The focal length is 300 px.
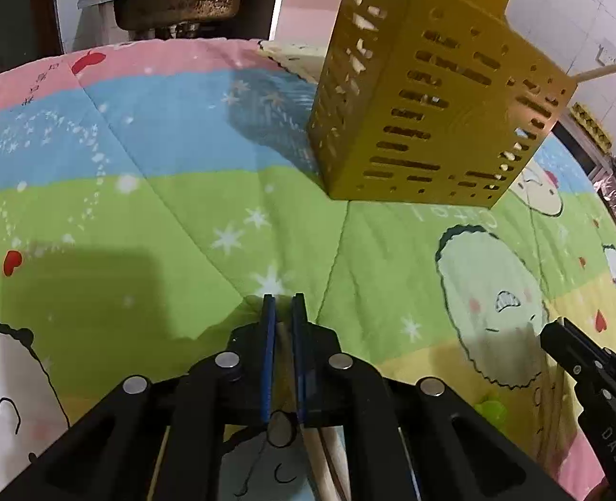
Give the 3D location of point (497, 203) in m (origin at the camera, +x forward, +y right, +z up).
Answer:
(0.211, 0.162, 0.036)

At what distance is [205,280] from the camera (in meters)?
0.124

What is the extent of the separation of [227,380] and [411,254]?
4.79 inches

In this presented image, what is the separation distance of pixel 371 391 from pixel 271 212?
10.8cm

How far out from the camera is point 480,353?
135 mm

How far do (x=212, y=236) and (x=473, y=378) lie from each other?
15.2 cm

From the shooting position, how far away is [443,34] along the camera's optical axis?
8.8 cm

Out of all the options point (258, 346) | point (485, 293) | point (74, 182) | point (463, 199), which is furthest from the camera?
point (463, 199)

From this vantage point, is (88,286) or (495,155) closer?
(88,286)

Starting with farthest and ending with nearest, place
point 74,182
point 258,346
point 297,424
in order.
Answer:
point 74,182 > point 297,424 > point 258,346

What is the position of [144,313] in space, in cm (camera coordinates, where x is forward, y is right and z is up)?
(10.9, -6.8, -2.8)

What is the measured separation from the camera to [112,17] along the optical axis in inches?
21.97

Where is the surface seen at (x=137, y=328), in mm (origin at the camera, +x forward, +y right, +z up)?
(105, -69, -34)

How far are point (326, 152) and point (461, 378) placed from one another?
145mm

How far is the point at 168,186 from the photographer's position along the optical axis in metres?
0.142

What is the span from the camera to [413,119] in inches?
5.02

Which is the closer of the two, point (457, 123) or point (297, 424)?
point (297, 424)

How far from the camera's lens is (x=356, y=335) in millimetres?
127

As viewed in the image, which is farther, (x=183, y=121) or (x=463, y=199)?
(x=463, y=199)

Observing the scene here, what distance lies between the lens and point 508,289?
0.538ft

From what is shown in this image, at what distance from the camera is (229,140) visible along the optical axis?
0.549ft

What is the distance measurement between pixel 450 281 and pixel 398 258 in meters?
0.035

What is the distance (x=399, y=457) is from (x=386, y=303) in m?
0.098
